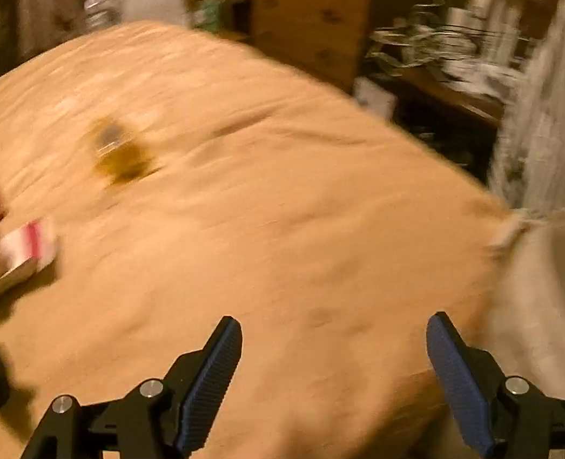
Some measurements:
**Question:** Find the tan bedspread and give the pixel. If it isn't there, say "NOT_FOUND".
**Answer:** x=251, y=218

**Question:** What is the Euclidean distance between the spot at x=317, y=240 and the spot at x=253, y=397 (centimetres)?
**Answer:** ~12 cm

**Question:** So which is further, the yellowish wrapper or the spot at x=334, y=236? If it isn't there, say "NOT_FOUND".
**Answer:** The yellowish wrapper

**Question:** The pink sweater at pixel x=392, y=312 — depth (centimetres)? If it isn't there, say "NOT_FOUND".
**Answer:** NOT_FOUND

